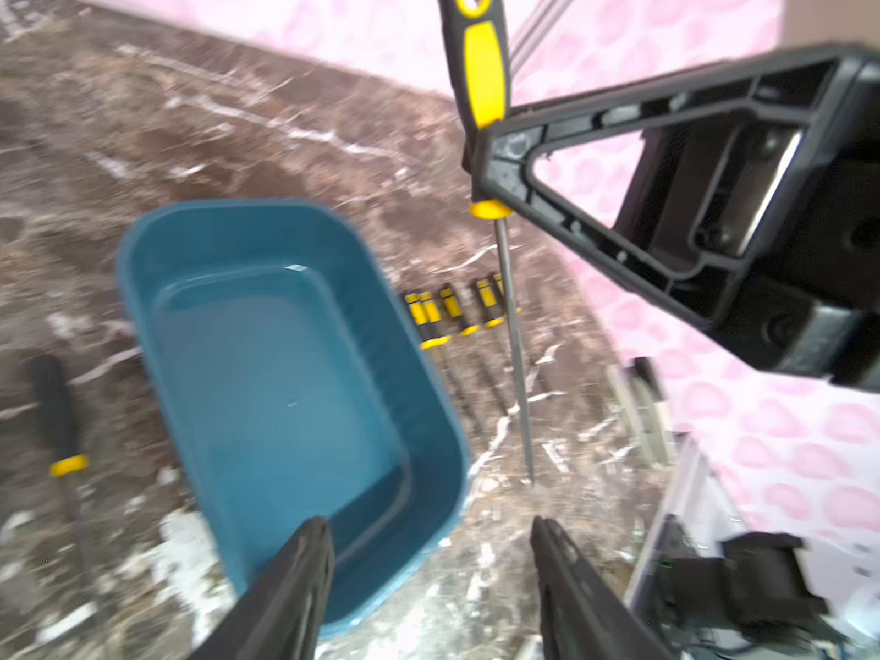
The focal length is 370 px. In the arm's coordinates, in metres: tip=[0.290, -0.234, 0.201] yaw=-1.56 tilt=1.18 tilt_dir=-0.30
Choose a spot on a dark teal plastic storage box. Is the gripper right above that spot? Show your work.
Dark teal plastic storage box: at (280, 389)
Spot straight below the gripper: (243, 576)
Error right in the image ≈ -0.006 m, after correcting for the viewing angle (in raw pixels, the point is right of the landing spot)
Error up in the image ≈ 0.110 m
Image right, in the arm's axes = (cos(yaw), sin(yaw)) = (cos(-1.56), sin(-1.56)) = (0.011, -1.000)
Image up, in the arm's axes = (-sin(yaw), cos(yaw)) = (1.000, 0.011)
Move = error right × image right + error up × image up = -0.006 × (0.011, -1.000) + 0.110 × (1.000, 0.011) = (0.110, 0.007) m
Goal = tip + move = (0.290, -0.234) + (0.110, 0.007) = (0.400, -0.227) m
Distance to move = √(0.110² + 0.007²) = 0.110 m
Lined up (within 0.02 m)? 0.110 ≥ 0.02, so no
